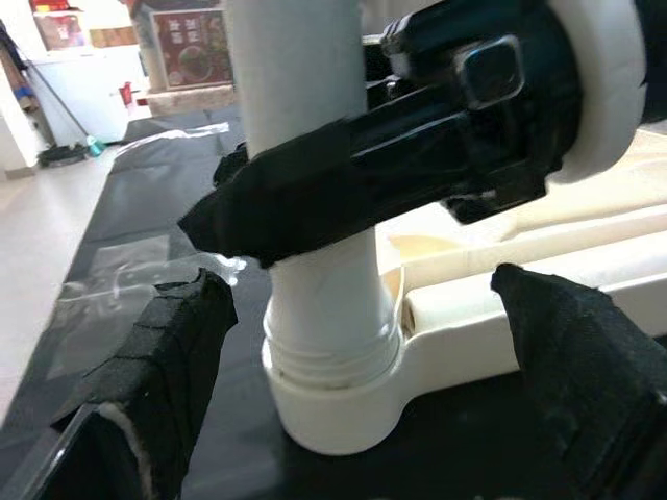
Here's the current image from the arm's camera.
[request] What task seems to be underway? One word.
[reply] Assembly
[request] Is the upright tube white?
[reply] Yes, it's white.
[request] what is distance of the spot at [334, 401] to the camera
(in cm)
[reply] 16.0 cm
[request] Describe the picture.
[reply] Black gripper fingers surround a white upright tube seated in a round white fitting on a dark surface, with a room and a printed box in the background.
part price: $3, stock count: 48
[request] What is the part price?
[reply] The part price is $3.
